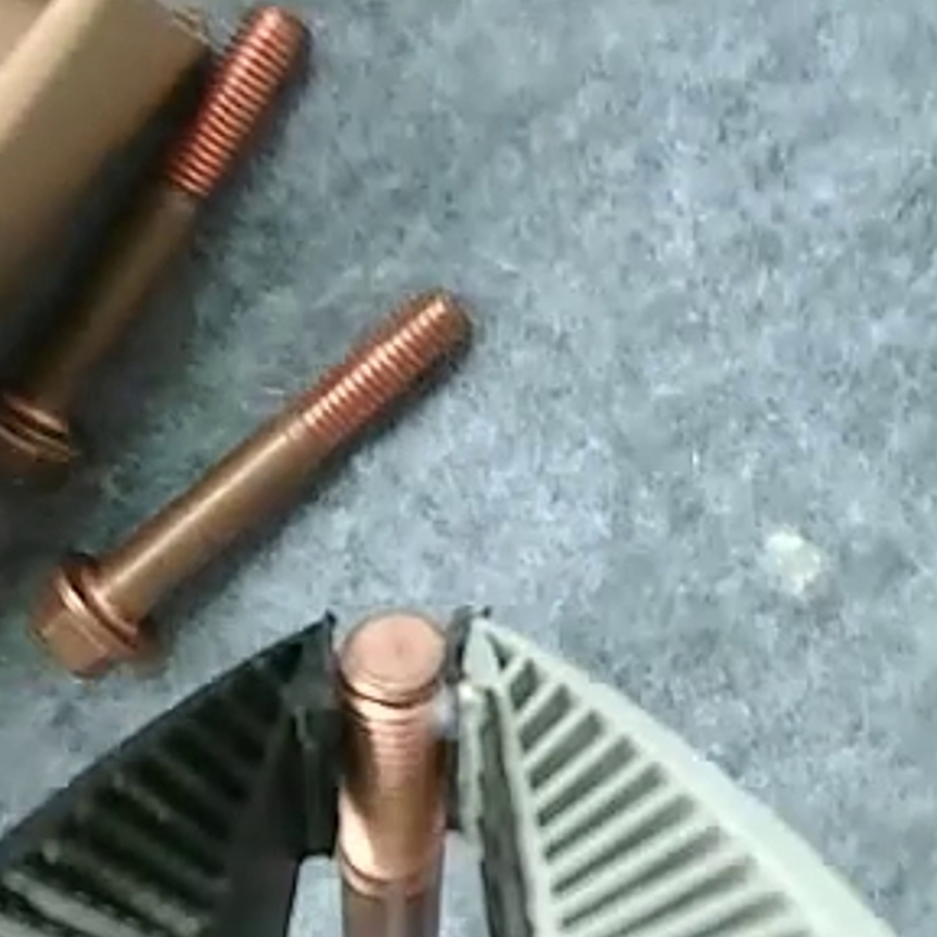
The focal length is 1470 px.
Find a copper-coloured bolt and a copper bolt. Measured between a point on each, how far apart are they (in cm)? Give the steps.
Copper-coloured bolt: pixel (24, 440), depth ≈ 20.3 cm
Copper bolt: pixel (95, 603), depth ≈ 20.7 cm
Gap in the image plane ≈ 2.5 cm
Depth gap = 20.7 − 20.3 = 0.4 cm
Straight-line distance = √(gap in the image plane² + depth gap²) = √(2.5² + 0.4²) = 2.5 cm
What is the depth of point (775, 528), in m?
0.214
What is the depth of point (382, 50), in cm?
20.6
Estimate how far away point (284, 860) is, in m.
0.115
